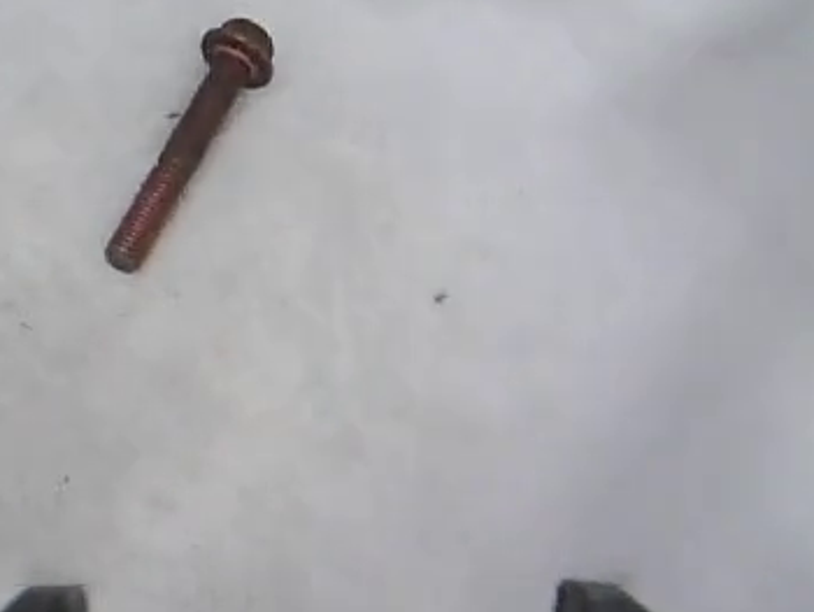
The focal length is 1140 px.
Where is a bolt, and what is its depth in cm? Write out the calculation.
Position in the image: (189, 145)
Opposite edges: (140, 266), (253, 21)
Span in pixels = sqrt((253 - 140)^2 + (266 - 21)^2) = 270 px
Real span ≈ 8.0 cm
Distance from the camera = focal length * real span / span in pixels = 1140 * 8.0 / 270 = 33.8 cm
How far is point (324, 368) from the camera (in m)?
0.328
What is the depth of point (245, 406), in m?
0.314
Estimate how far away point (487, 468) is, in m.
0.338
